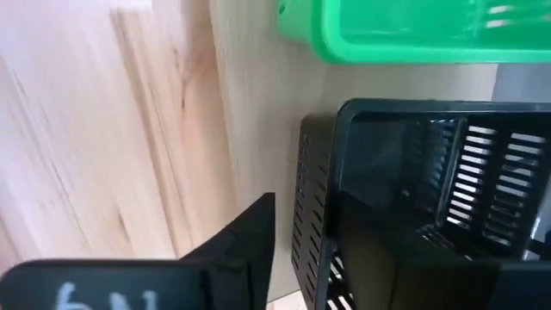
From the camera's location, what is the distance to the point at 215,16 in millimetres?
128

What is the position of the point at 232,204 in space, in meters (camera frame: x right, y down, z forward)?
(-0.033, 0.035, 0.205)

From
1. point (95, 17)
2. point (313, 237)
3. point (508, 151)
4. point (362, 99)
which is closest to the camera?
point (362, 99)

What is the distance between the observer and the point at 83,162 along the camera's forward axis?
158mm

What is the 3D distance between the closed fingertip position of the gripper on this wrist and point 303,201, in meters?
0.028

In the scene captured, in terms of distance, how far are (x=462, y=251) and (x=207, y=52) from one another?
0.211 m

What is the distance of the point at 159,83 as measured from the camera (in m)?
0.163

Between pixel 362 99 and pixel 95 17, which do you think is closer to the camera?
pixel 362 99

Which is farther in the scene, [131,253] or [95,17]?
[131,253]

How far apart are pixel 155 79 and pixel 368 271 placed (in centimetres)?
14.9

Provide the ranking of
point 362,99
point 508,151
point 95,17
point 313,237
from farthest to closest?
point 508,151 → point 95,17 → point 313,237 → point 362,99

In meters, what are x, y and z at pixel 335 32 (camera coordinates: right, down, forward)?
(0.016, -0.034, 0.075)

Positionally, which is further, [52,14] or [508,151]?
[508,151]

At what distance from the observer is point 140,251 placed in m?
0.187

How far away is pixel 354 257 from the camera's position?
8.8 centimetres

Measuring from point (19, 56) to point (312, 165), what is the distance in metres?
0.151

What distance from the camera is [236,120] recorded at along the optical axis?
0.474 feet

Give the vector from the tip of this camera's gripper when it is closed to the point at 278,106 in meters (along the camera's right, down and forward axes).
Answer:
(-0.010, -0.045, 0.040)

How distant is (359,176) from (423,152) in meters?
0.050

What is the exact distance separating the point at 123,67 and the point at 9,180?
84 millimetres

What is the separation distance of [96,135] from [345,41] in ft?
0.481

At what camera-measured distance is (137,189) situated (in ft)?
0.573

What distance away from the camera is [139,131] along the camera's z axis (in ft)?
0.544

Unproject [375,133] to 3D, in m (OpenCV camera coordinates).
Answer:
(0.065, -0.015, 0.182)

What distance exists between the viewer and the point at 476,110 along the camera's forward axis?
0.387 feet

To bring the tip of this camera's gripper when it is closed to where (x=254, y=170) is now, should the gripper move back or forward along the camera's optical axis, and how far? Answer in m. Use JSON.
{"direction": "forward", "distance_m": 0.048}

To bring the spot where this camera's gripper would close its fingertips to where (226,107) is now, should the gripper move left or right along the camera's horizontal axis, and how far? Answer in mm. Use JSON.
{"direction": "left", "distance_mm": 36}
